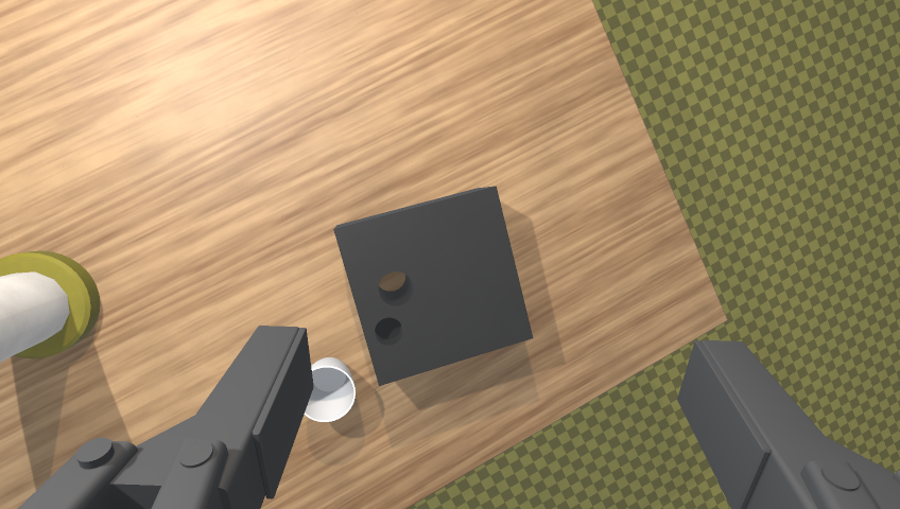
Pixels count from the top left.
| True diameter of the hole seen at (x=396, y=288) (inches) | 1.1 in |
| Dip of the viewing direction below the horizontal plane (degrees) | 79° |
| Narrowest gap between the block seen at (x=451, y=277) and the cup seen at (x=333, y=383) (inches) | 0.8 in |
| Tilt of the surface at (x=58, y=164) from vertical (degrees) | 90° |
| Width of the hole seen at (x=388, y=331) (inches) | 0.9 in |
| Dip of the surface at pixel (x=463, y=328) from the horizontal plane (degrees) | 0° |
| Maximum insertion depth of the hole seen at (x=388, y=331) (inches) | 0.8 in |
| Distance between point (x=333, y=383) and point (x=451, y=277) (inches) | 6.5 in |
